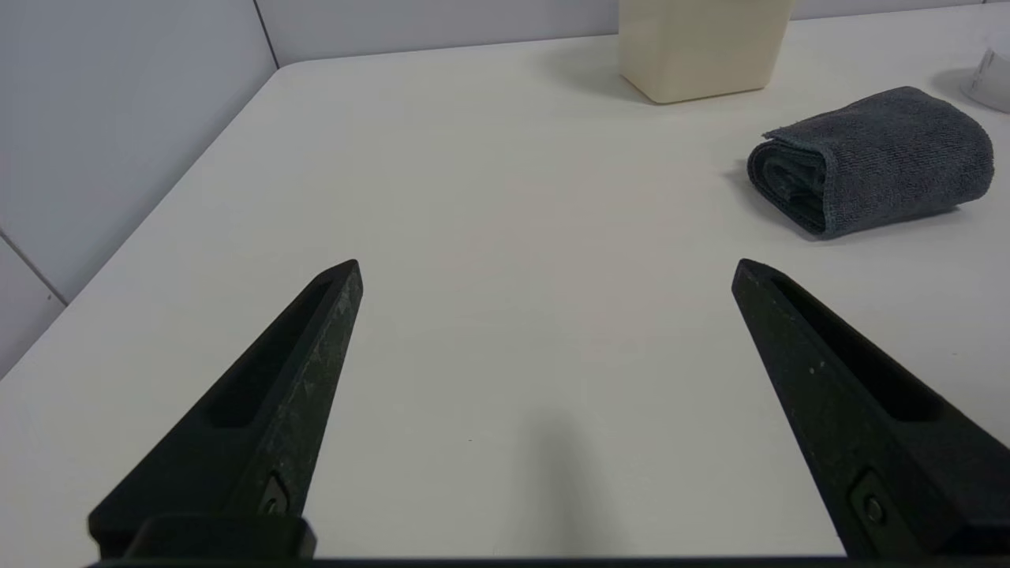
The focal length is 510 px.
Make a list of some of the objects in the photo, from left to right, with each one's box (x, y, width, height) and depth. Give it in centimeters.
1. beige box: [619, 0, 176, 103], 39.2 cm
2. dark gray towel: [748, 87, 246, 151], 26.3 cm

